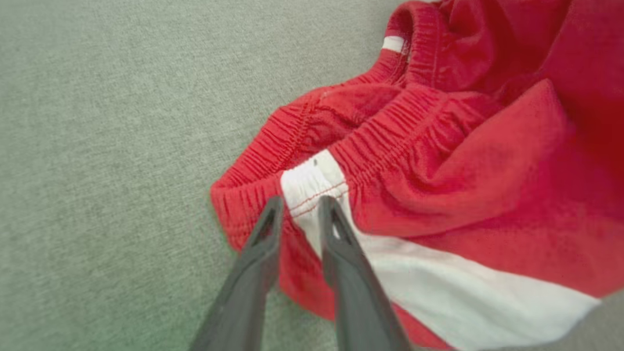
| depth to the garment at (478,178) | 9.5 centimetres |
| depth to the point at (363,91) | 12.0 centimetres |
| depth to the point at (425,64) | 14.4 centimetres |
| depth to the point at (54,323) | 7.9 centimetres |
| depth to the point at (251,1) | 20.0 centimetres |
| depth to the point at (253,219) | 9.9 centimetres |
